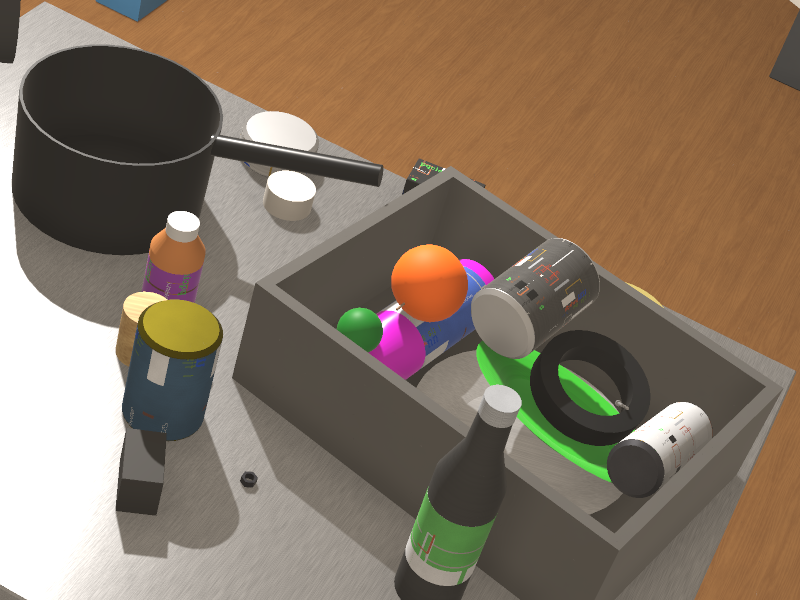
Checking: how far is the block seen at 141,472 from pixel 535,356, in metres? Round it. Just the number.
0.4
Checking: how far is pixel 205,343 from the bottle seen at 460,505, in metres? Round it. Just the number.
0.3
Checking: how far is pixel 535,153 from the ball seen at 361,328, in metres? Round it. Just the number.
2.0
